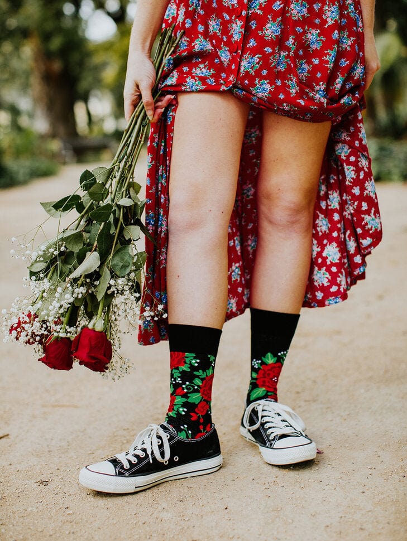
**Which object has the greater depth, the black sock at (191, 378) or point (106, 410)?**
point (106, 410)

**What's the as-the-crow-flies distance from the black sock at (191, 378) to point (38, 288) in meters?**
0.31

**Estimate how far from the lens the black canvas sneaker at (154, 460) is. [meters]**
1.40

